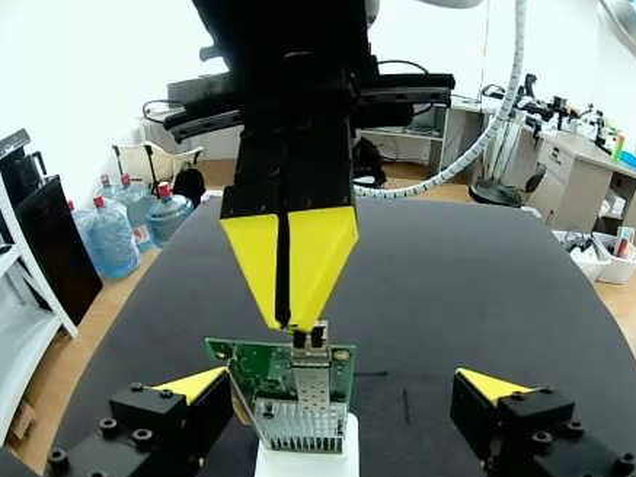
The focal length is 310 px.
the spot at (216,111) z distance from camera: 131 mm
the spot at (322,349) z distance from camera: 119 mm
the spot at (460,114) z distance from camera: 2368 mm
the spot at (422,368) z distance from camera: 265 mm
